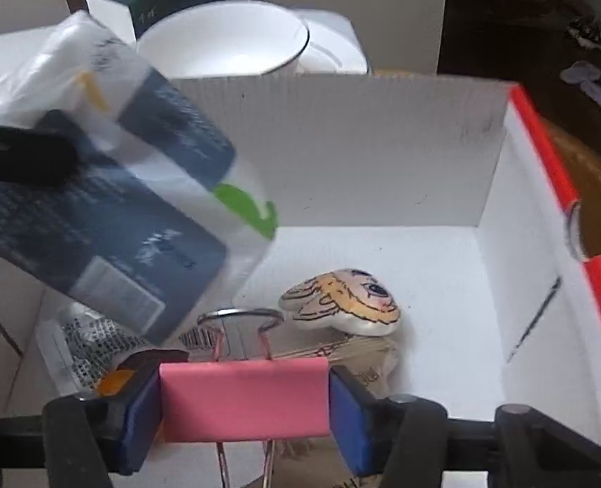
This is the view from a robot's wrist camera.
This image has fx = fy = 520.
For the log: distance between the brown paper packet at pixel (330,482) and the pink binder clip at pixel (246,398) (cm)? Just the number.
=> 8.7
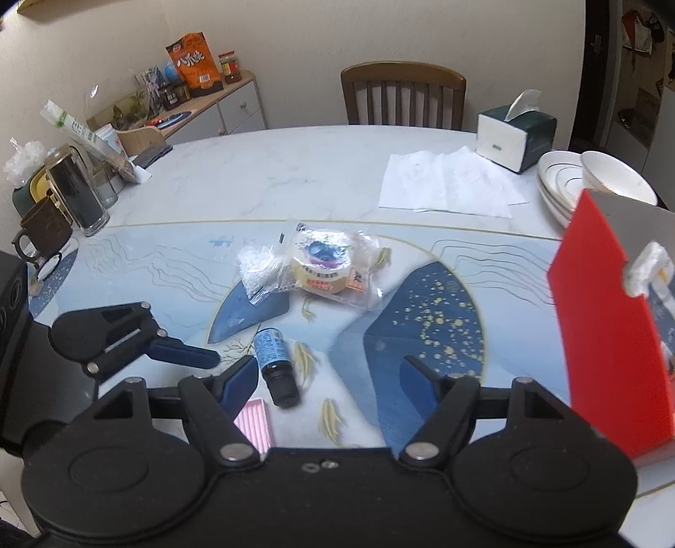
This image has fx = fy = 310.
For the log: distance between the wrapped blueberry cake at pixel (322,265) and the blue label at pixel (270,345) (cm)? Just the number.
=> 7.9
